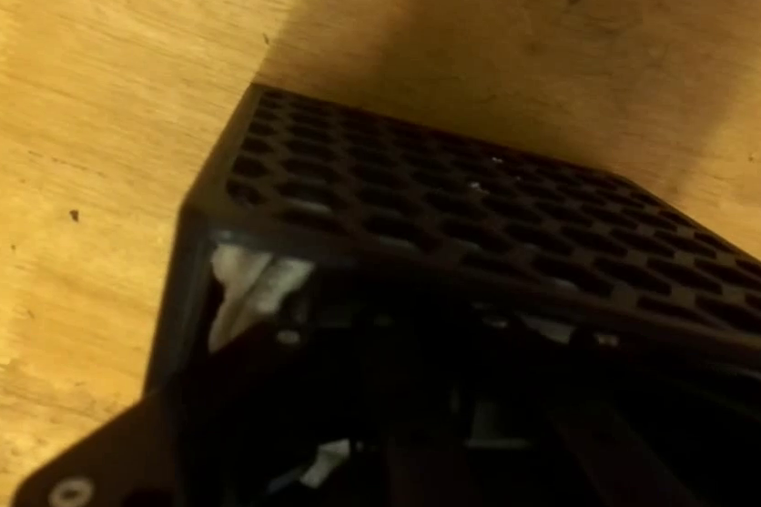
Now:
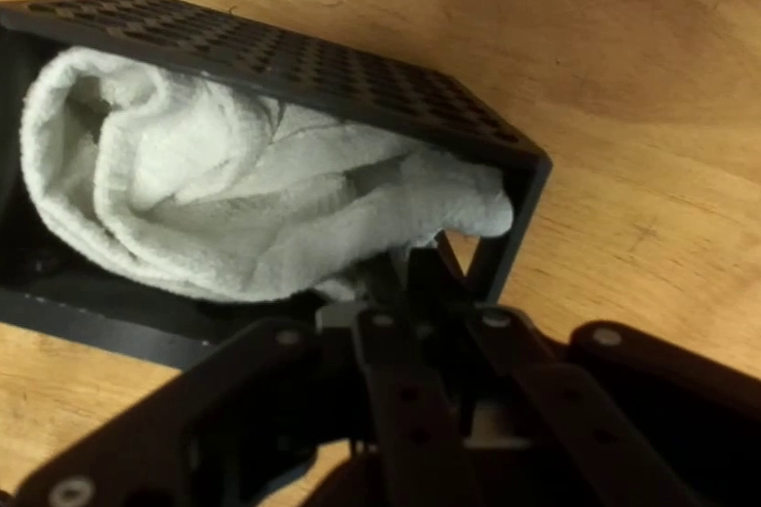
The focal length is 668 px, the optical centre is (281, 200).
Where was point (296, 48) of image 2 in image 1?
[484, 175]
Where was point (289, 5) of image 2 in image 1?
[430, 101]
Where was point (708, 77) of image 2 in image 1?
out of view
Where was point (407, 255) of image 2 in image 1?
moved
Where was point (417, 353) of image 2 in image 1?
on the gripper
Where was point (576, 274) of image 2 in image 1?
hidden
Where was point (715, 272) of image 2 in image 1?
out of view
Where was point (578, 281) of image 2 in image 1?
hidden
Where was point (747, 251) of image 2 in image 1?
out of view
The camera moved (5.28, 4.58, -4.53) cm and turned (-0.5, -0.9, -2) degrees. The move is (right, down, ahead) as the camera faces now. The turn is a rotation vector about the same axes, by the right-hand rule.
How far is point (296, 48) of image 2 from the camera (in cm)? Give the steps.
Match in image 1: (484, 175)
Lens distortion: small
With the camera's turn undone = (484, 175) rotated by (0.5, 0.9, 2) degrees = (496, 176)
Shift in x = 496 − 296 = 200 px
Pixels from centre = 496 − 281 = 215 px
Depth = (focal length × move right − pixels from centre × move ahead) / shift = (668 × 5.28 − 215 × (-4.53)) / 200 = (3527.04 − (-973.95)) / 200 = 4500.99 / 200 = 22.5 cm
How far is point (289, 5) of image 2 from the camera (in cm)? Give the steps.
Match in image 1: (430, 101)
Lens distortion: small
With the camera's turn undone = (430, 101) rotated by (0.5, 0.9, 2) degrees = (445, 100)
Shift in x = 445 − 289 = 156 px
Pixels from centre = 445 − 281 = 164 px
Depth = (focal length × move right − pixels from centre × move ahead) / shift = (668 × 5.28 − 164 × (-4.53)) / 156 = (3527.04 − (-742.92)) / 156 = 4269.96 / 156 = 27.4 cm
